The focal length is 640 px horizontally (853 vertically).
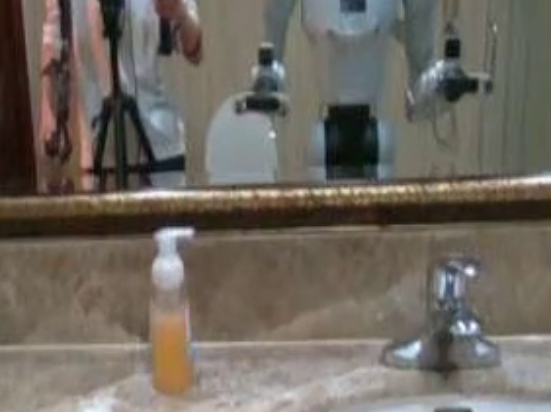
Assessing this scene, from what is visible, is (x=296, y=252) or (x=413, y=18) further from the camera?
(x=413, y=18)

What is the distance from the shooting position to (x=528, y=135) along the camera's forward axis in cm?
304.7

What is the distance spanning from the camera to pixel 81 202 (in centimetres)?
88.5

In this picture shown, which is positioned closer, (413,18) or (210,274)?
(210,274)

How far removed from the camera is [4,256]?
915mm

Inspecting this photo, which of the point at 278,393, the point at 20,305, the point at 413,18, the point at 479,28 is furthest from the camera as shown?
the point at 479,28

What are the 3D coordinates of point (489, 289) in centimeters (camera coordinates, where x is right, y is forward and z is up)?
(30.3, 94.5, -9.2)

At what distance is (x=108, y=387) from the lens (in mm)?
822

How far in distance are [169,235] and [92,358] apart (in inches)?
7.94

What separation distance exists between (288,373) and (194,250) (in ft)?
0.641

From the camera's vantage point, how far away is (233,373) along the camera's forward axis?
2.807ft

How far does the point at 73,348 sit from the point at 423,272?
0.521 m

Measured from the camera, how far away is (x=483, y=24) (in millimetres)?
3239

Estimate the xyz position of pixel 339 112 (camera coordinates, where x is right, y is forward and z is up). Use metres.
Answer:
(0.107, 1.150, 0.121)

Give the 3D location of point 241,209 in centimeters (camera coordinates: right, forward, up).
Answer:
(-5.1, 91.8, -0.5)

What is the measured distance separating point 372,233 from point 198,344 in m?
0.281

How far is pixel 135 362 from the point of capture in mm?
887

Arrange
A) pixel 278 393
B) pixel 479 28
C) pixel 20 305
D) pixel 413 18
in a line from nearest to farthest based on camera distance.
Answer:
pixel 278 393, pixel 20 305, pixel 413 18, pixel 479 28

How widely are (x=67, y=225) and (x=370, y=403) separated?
46.7 centimetres

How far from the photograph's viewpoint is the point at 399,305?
945mm

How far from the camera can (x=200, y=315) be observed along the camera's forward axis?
37.07 inches

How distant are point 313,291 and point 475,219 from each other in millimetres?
237

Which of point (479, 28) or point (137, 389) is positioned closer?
point (137, 389)
